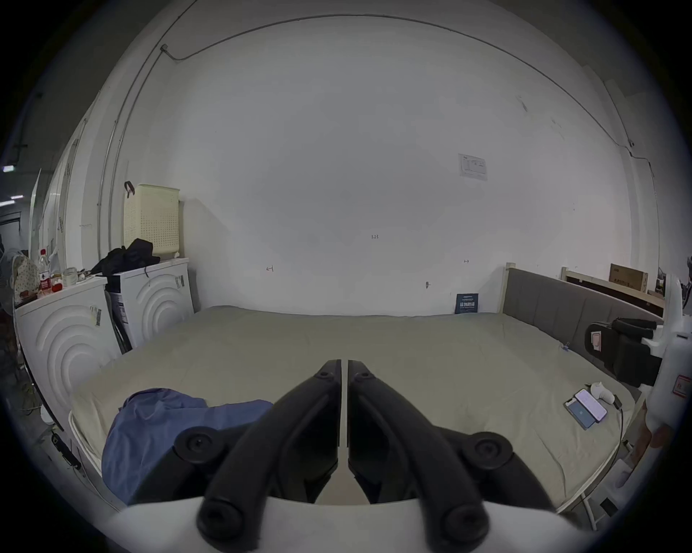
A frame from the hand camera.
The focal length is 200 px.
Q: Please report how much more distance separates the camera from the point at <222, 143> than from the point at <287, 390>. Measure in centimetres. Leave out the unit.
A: 51.6
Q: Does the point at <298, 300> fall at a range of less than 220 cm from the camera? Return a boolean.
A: True
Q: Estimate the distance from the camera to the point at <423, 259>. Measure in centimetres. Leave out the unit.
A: 117.2
